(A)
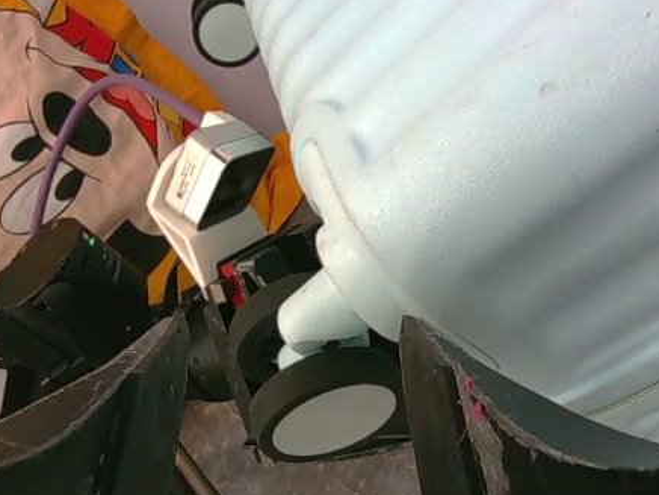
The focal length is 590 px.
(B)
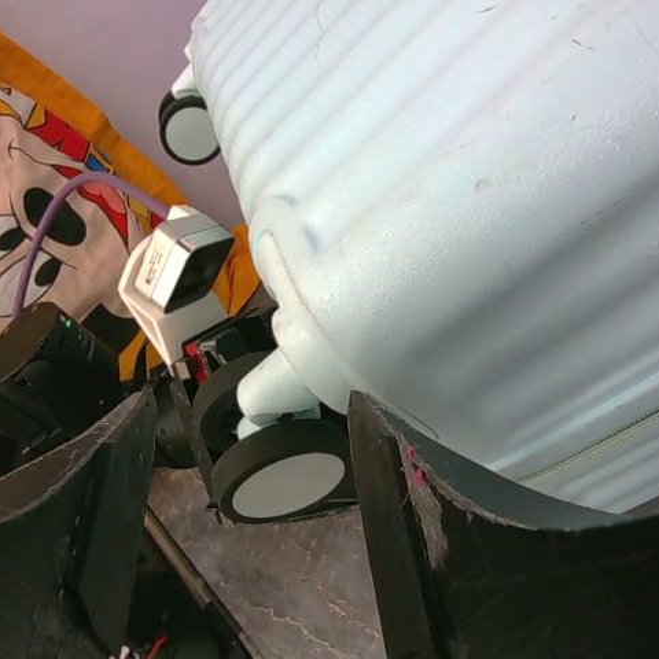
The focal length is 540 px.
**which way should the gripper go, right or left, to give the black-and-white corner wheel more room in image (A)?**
right

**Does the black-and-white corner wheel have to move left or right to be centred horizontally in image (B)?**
right

